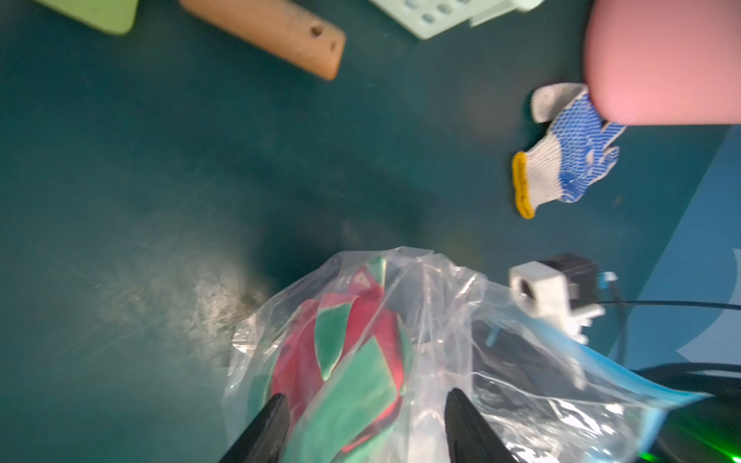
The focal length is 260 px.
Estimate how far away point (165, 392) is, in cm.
19.2
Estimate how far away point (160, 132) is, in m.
0.147
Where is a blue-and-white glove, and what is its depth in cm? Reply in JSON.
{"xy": [572, 158], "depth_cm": 26.5}
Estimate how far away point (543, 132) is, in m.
0.277
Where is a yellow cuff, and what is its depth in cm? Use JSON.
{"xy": [526, 209], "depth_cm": 29.0}
